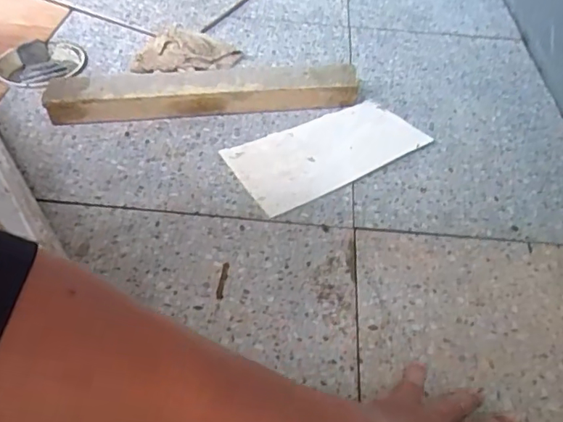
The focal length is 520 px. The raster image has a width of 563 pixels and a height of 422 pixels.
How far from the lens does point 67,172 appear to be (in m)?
0.631

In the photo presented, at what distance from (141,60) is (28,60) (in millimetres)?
203

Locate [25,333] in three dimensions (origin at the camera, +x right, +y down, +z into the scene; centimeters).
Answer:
(-11.5, 5.5, 23.5)

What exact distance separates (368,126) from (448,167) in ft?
0.397

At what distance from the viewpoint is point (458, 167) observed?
0.675 meters

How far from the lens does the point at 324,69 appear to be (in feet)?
2.450

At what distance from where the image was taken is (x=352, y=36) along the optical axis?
3.029 feet

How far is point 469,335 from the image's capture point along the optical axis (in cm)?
50.0

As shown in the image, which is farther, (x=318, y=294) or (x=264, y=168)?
(x=264, y=168)

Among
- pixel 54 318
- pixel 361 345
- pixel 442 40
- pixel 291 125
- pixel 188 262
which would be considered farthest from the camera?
pixel 442 40

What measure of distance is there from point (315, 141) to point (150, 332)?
0.470 meters

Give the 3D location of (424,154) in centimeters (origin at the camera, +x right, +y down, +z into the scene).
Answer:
(19.3, -7.7, 69.4)

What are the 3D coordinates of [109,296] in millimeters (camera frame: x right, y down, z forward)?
(-85, 42, 258)

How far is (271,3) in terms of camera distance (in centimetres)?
98.1

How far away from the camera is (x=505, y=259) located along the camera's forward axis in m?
0.567

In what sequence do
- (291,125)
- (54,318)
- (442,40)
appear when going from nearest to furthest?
(54,318) → (291,125) → (442,40)

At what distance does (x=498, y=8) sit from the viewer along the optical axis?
41.80 inches

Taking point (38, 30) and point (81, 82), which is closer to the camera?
point (81, 82)

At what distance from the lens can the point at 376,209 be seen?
0.615m

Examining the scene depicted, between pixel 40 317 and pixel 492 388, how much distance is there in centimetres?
39.3

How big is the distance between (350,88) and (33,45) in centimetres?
50.3

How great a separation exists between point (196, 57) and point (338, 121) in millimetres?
241

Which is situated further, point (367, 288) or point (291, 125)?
point (291, 125)
